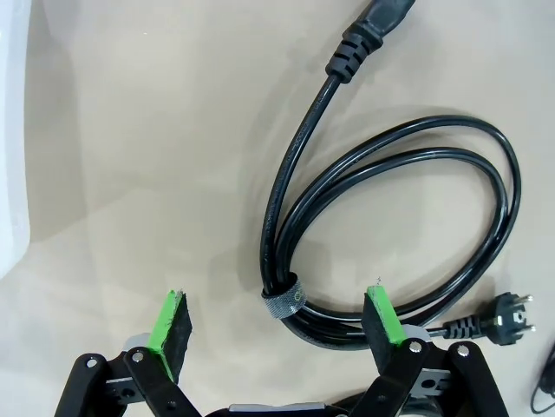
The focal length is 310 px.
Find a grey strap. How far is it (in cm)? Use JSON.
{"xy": [284, 302], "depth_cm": 14.4}
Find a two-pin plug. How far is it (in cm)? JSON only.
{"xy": [511, 317], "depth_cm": 15.3}
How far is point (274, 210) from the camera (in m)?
0.141
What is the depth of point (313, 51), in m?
0.133
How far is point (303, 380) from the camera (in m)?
0.177
